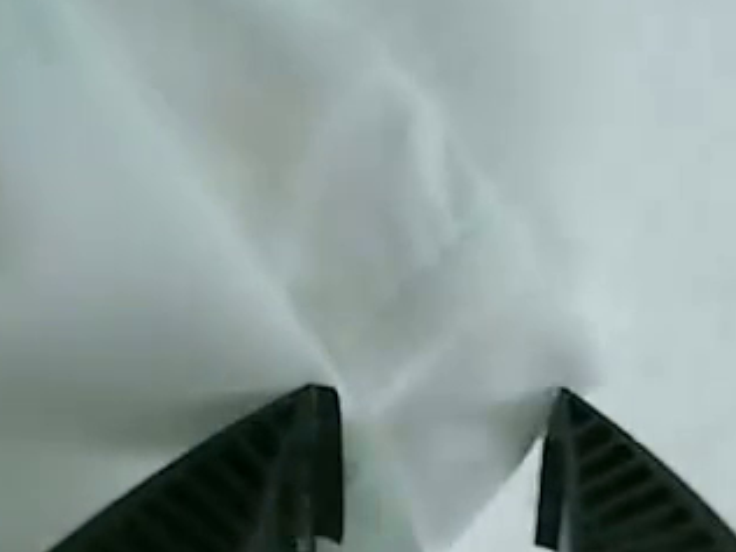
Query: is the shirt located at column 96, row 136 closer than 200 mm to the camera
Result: Yes
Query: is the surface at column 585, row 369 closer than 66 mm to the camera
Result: No
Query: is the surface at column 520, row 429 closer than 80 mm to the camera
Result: No
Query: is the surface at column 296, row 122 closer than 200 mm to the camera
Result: Yes
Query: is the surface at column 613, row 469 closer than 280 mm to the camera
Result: Yes
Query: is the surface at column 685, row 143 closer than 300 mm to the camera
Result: Yes
